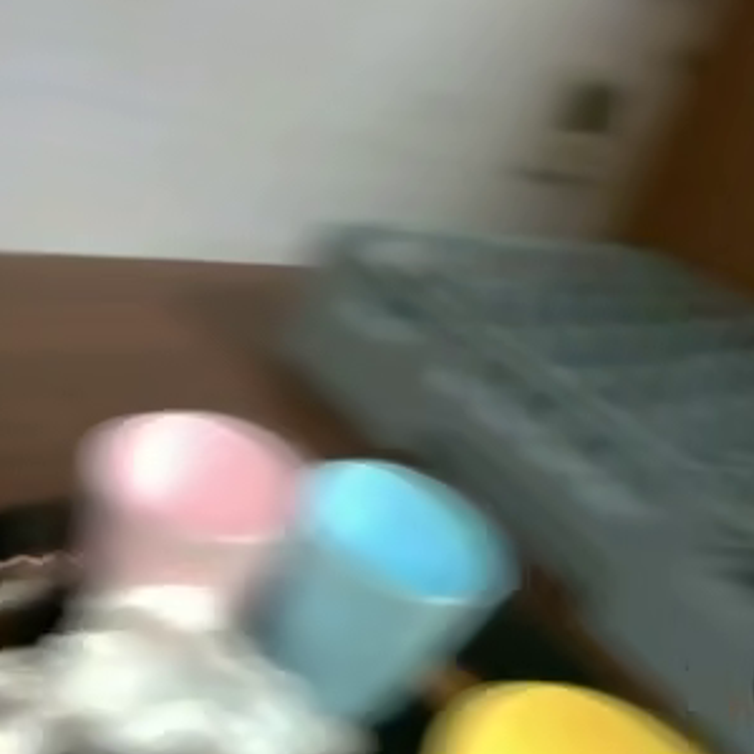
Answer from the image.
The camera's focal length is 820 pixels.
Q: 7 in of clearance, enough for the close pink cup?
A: yes
